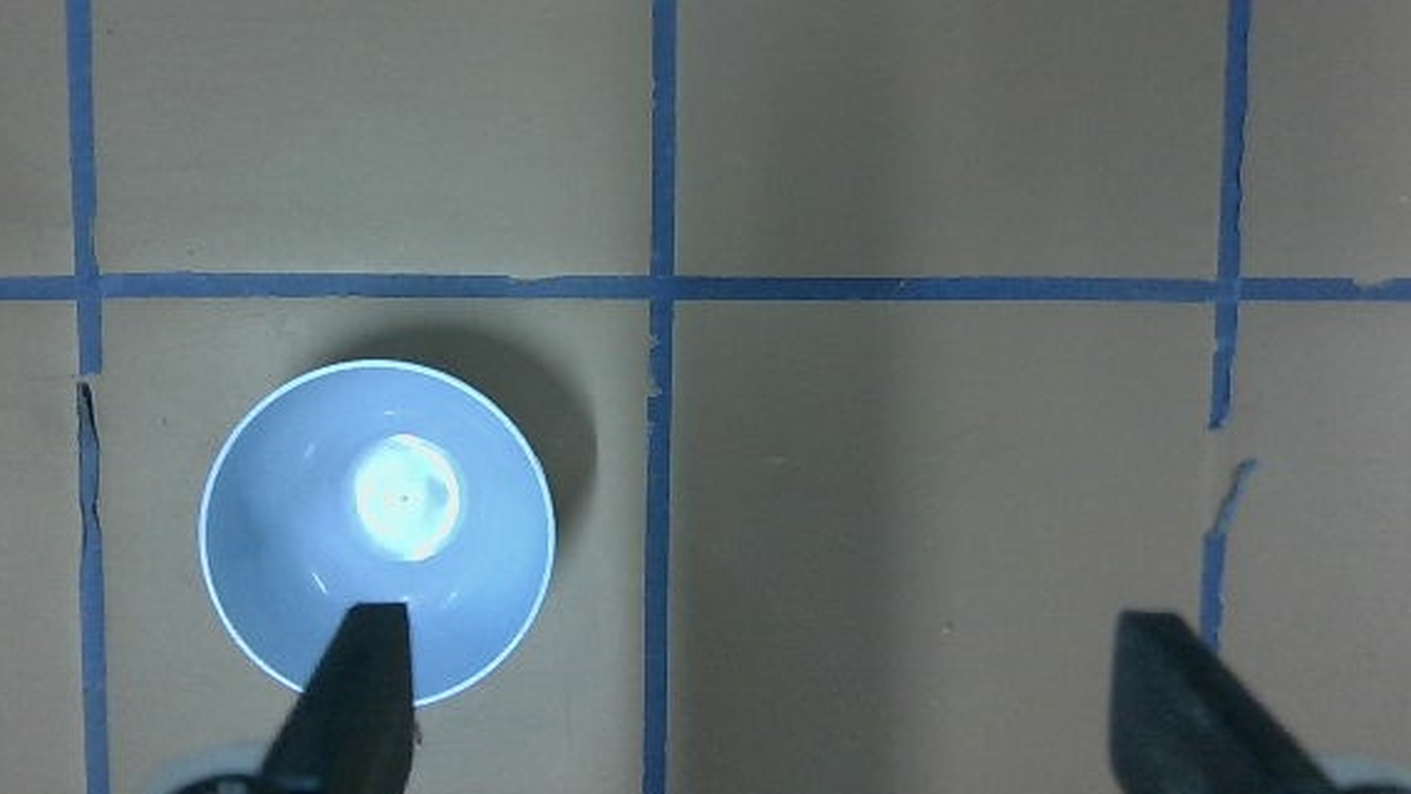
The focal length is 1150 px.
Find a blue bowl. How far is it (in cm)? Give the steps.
Location: (370, 485)
Endpoints: (203, 508), (555, 550)
Size in the image = √((555 - 203)² + (550 - 508)²) = 354 px
Actual size ≈ 13.9 cm
Depth = focal length × actual size / size in the image = 1150 × 13.9 / 354 = 45.2 cm
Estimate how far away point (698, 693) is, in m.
0.50
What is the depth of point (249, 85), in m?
0.48
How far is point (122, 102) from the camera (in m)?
0.48
